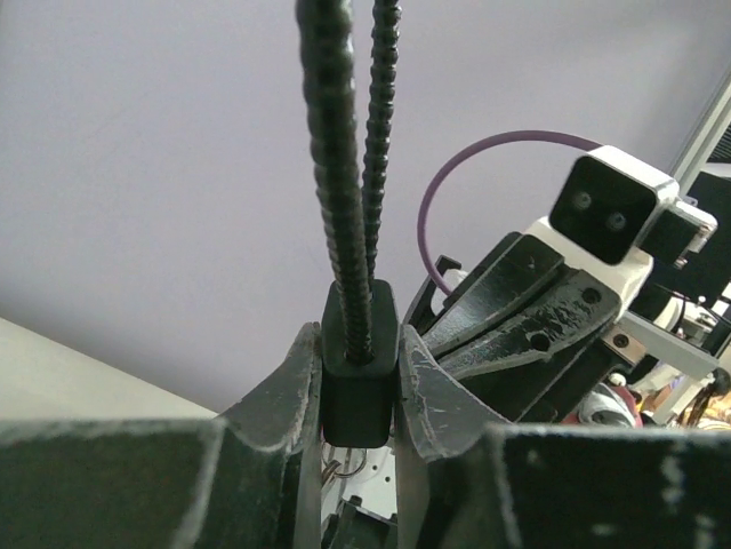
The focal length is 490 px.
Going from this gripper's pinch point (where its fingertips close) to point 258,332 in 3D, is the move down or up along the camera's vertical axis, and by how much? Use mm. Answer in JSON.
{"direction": "down", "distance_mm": 81}

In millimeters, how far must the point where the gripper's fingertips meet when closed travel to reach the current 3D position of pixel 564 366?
83

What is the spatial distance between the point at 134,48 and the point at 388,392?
2.656 ft

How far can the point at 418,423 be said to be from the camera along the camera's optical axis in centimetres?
7.8

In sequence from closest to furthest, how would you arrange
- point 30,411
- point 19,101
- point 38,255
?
point 30,411, point 19,101, point 38,255

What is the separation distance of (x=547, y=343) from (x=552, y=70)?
63.4 centimetres

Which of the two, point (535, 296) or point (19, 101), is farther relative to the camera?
point (19, 101)

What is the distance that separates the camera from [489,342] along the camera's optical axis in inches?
7.23

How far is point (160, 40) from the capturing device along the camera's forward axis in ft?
2.412

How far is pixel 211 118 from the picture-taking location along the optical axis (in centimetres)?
75.9

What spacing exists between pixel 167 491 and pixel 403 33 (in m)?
0.762

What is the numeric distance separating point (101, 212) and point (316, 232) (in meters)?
0.361

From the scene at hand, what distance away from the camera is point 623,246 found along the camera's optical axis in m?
0.209

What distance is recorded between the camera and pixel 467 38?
696mm

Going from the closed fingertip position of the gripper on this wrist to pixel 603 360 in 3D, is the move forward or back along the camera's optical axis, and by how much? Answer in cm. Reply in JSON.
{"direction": "forward", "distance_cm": 5.1}

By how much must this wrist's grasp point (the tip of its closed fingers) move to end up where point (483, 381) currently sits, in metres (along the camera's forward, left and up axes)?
(0.029, -0.043, -0.021)

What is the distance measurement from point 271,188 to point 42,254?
16.44 inches

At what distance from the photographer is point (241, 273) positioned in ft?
2.694

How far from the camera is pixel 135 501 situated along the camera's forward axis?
0.032 meters

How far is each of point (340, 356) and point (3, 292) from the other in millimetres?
974

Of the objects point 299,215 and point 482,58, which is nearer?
point 482,58

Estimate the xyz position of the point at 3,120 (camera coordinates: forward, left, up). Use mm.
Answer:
(784, 576, 245)

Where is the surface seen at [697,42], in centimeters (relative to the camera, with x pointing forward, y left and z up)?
(67.3, -46.3, 32.3)

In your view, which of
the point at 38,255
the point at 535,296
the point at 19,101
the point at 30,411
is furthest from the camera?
the point at 38,255

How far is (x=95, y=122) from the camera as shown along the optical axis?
77.5 cm

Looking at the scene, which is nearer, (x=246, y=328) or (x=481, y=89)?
(x=481, y=89)

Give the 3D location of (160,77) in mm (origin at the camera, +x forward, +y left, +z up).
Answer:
(749, 313, 300)
